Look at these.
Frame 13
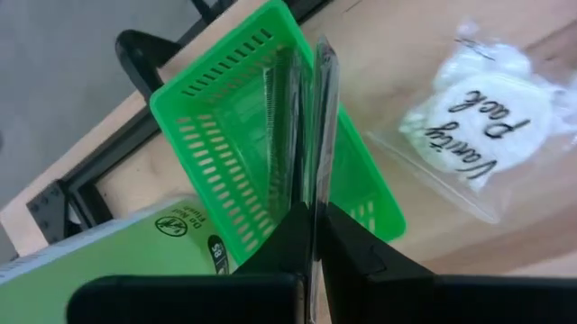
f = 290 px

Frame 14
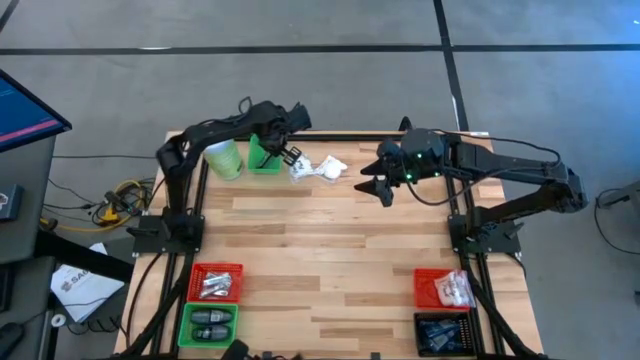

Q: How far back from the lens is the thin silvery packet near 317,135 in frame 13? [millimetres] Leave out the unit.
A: 84
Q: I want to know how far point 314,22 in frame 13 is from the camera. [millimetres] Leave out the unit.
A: 210
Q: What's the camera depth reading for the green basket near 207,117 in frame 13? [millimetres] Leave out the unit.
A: 231
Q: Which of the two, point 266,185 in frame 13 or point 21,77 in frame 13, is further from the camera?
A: point 21,77 in frame 13
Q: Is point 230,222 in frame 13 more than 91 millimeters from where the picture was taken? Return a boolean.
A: True
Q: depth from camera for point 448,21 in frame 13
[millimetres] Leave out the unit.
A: 184
